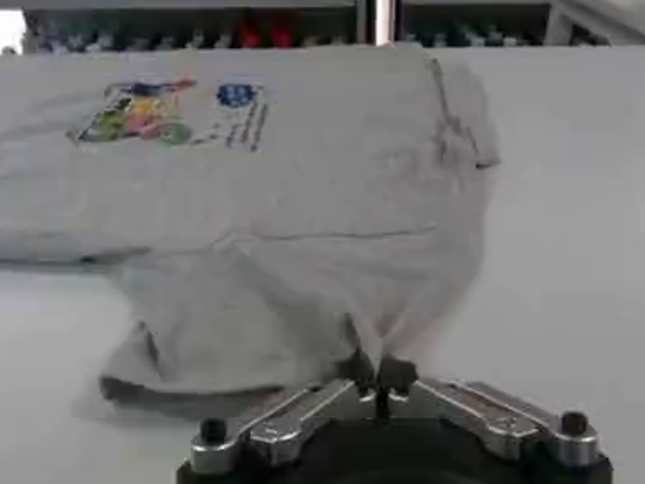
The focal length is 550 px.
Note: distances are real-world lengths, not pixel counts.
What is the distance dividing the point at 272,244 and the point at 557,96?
328 millimetres

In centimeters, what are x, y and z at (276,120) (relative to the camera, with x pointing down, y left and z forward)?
(-9.7, 3.6, 44.6)

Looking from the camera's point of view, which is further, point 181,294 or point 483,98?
point 483,98

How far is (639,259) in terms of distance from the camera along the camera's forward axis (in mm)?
283

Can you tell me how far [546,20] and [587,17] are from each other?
0.534 m

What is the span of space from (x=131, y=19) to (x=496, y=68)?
123.6 cm

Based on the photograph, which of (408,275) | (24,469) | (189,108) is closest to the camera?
(24,469)

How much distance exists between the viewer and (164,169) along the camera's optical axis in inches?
15.02

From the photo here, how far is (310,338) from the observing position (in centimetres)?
24.4

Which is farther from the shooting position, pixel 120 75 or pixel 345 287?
pixel 120 75

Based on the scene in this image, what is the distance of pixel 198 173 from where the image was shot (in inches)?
14.80

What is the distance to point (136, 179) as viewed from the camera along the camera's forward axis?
0.371 meters

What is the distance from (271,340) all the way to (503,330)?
10.5 cm

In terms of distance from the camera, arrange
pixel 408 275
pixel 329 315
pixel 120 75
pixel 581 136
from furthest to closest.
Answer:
pixel 120 75
pixel 581 136
pixel 408 275
pixel 329 315

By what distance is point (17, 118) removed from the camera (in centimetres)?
46.2

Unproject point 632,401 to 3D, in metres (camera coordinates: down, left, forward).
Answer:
(0.064, -0.124, 0.208)

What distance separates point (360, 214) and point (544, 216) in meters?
0.111

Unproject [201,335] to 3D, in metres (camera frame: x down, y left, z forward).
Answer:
(0.042, 0.054, 0.248)

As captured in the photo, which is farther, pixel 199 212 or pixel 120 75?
pixel 120 75

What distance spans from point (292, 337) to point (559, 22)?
1.120m

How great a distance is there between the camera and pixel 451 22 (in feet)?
4.790

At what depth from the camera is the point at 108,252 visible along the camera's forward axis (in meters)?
0.302

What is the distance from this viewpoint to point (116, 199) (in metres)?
0.348
